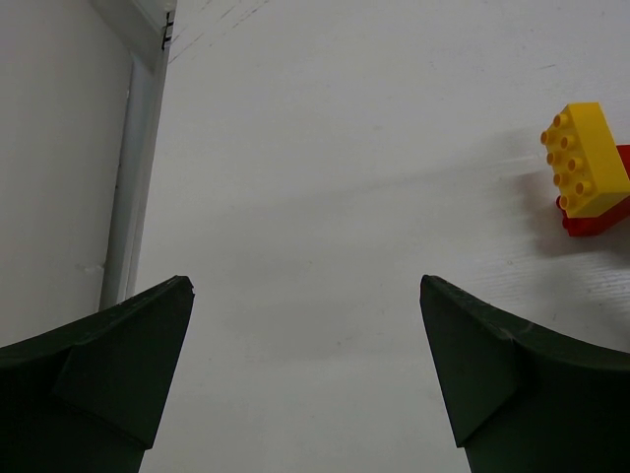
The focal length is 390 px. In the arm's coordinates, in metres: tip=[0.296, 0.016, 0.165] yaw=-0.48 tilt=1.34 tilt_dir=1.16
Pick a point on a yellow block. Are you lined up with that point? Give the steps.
Yellow block: at (592, 179)
Spot straight below the gripper: (373, 348)
Error right in the image ~ 0.141 m
Error up in the image ~ 0.073 m
Image right, in the arm's axes = (cos(yaw), sin(yaw)) = (cos(-0.48), sin(-0.48)) = (0.887, -0.462)
Image up, in the arm's axes = (-sin(yaw), cos(yaw)) = (0.462, 0.887)
Move = error right * image right + error up * image up = 0.141 * (0.887, -0.462) + 0.073 * (0.462, 0.887) = (0.159, 0.000) m
New position = tip + move = (0.296, 0.016) + (0.159, 0.000) = (0.455, 0.016) m
Length of the move = sqrt(0.159**2 + 0.000**2) = 0.159 m
Lined up (within 0.02 m)? 0.159 >= 0.02, so no
